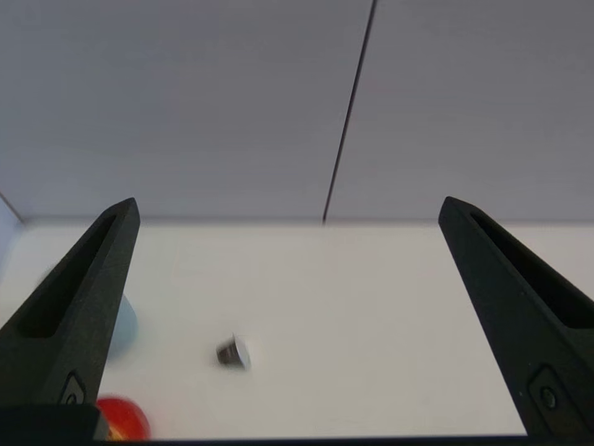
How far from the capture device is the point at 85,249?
0.092 meters

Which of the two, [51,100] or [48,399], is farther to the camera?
[51,100]

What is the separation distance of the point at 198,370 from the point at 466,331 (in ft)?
1.016

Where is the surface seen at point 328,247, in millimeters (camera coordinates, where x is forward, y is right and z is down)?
(529, 40, 32)

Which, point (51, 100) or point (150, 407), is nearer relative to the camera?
point (51, 100)

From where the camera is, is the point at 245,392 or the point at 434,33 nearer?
the point at 434,33

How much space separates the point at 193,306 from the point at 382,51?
336 mm

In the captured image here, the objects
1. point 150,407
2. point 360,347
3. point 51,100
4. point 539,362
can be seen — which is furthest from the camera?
point 360,347

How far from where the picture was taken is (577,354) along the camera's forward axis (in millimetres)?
72

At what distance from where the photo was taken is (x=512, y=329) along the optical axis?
0.298 ft

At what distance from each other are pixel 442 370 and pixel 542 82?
0.306 meters

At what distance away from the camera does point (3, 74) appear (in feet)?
1.129

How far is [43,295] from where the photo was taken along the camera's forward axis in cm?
7.8

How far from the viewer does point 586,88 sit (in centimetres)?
39.6

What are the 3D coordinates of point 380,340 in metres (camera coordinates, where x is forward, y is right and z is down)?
(0.463, 0.094, 0.134)

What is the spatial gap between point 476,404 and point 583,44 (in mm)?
354

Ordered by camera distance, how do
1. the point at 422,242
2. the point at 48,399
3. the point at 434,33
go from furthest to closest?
the point at 422,242, the point at 434,33, the point at 48,399

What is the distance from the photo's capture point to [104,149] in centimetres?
42.7

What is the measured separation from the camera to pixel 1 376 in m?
0.061

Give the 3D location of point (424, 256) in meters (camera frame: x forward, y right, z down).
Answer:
(0.533, 0.164, 0.044)

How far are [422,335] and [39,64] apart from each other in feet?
1.579

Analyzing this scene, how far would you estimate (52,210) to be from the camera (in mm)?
509

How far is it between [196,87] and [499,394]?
17.49 inches
